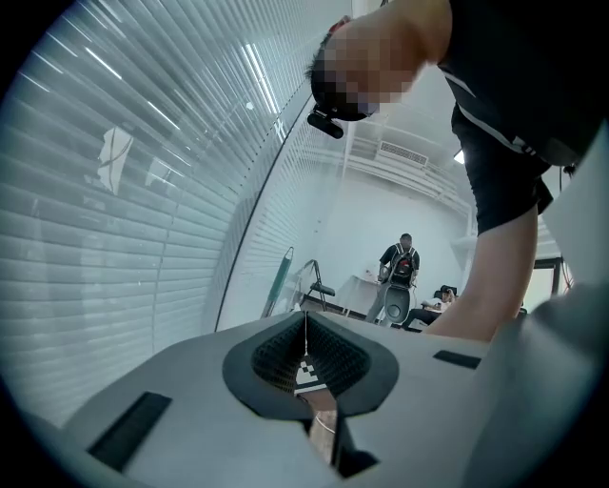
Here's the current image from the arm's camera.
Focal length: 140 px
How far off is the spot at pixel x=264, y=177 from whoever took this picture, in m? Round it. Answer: I'd say 0.36 meters.
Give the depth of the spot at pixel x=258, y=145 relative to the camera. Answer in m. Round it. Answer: Close to 0.29 meters.
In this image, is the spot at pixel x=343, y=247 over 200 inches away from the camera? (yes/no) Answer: No.
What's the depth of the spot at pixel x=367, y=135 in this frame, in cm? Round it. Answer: About 227 centimeters from the camera.
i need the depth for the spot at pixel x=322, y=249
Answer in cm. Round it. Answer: I'd say 256 centimeters.
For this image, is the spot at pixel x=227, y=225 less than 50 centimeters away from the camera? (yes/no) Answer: Yes.
